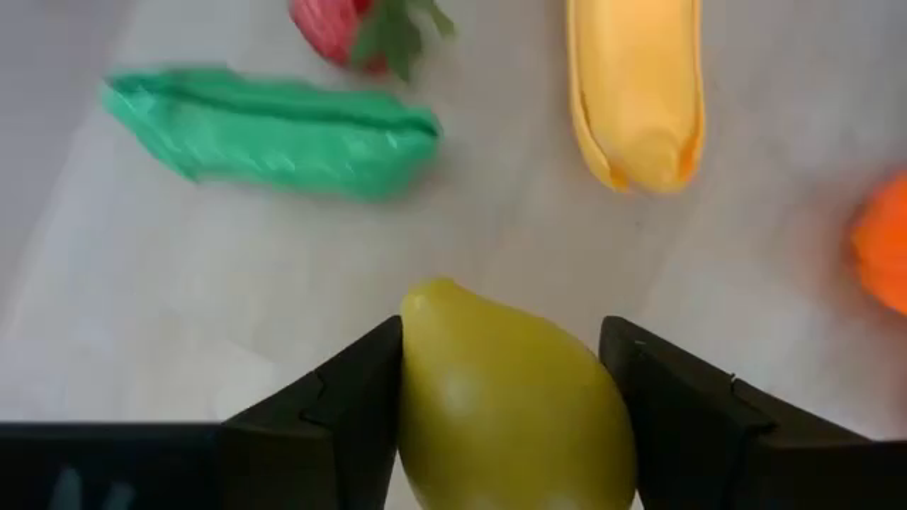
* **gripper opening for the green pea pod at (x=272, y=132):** 2.7 cm.
